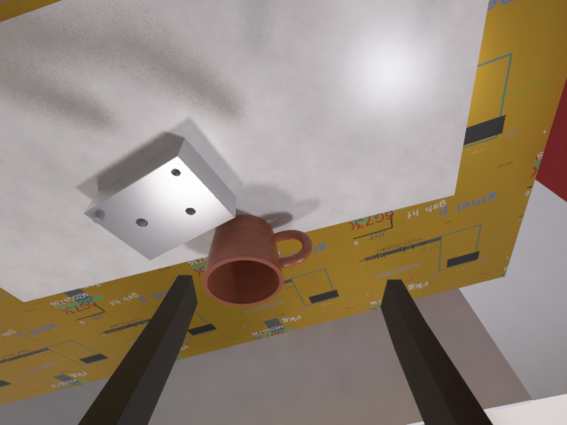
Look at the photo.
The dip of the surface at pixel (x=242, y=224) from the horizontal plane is 84 degrees.
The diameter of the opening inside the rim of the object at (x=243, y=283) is 0.07m.
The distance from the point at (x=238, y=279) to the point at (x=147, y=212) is 0.12m.
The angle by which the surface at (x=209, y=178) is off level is 90 degrees.
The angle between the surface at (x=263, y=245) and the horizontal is 86 degrees.
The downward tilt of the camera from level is 50 degrees.
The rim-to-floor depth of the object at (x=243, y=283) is 0.06m.
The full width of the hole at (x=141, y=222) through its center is 0.01m.
